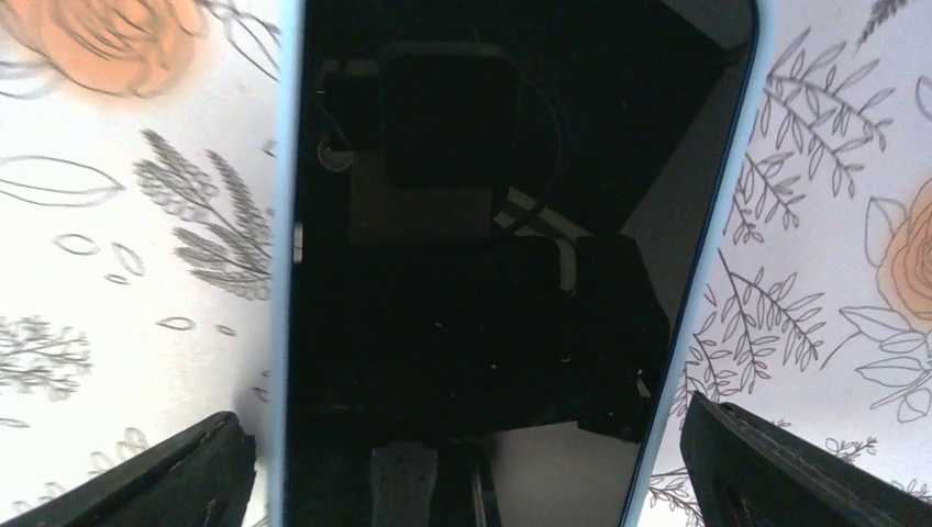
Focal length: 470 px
1. In order to align with the pale blue case at (x=284, y=270), should the arm translate left or right?
Should be left.
2. wrist camera: gripper needs up or down to point at the pale blue case at (x=284, y=270)?
Move the hand up.
